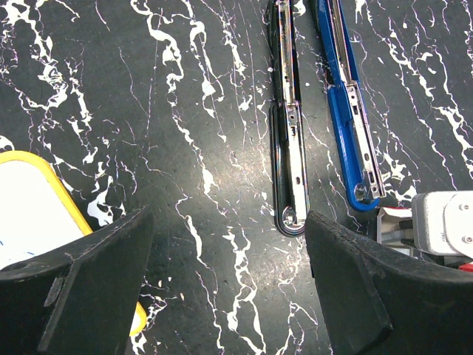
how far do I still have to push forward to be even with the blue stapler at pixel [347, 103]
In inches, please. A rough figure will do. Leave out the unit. 8
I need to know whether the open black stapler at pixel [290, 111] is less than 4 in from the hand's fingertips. No
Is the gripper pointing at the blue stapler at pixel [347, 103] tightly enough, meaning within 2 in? No
